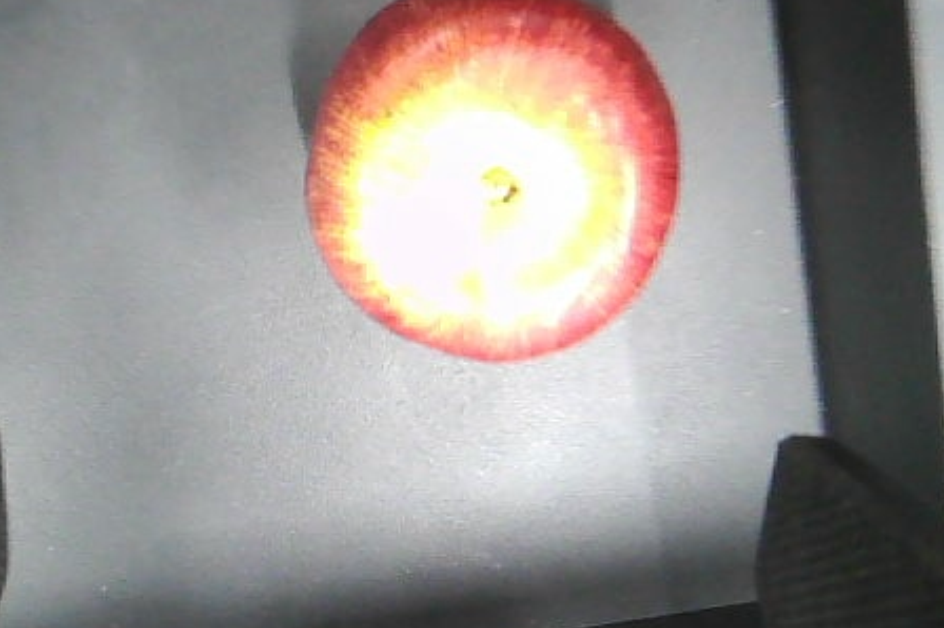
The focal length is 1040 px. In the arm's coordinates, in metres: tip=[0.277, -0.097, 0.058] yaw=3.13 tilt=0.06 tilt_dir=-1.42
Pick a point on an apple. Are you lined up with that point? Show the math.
Apple: pixel (492, 165)
Spot straight below the gripper: (408, 275)
Offset right in the image ≈ 0.015 m
Offset up in the image ≈ 0.021 m
Image right, in the arm's axes = (cos(yaw), sin(yaw)) = (cos(3.13), sin(3.13)) = (-1.000, 0.012)
Image up, in the arm's axes = (-sin(yaw), cos(yaw)) = (-0.012, -1.000)
Move = offset right · image right + offset up · image up = 0.015 · (-1.000, 0.012) + 0.021 · (-0.012, -1.000) = (-0.015, -0.021) m
Target = tip + move = (0.277, -0.097) + (-0.015, -0.021) = (0.262, -0.118) m
Distance to move = √((-0.015)² + (-0.021)²) = 0.026 m
Lined up (within 0.02 m)? 0.026 ≥ 0.02, so no
